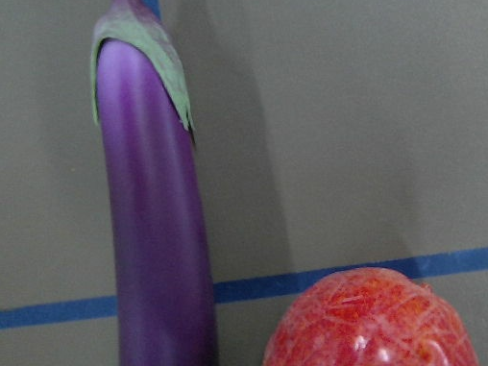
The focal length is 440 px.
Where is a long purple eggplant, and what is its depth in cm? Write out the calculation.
Position in the image: (142, 109)
Endpoints: (106, 168), (192, 159)
Span in pixels = √((192 − 106)² + (168 − 159)²) = 86 px
True span ≈ 3.6 cm
Distance from the camera = focal length × true span ÷ span in pixels = 440 × 3.6 ÷ 86 = 18.4 cm
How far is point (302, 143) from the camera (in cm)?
20.9
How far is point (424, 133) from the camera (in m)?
0.204
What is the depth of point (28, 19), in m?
0.225
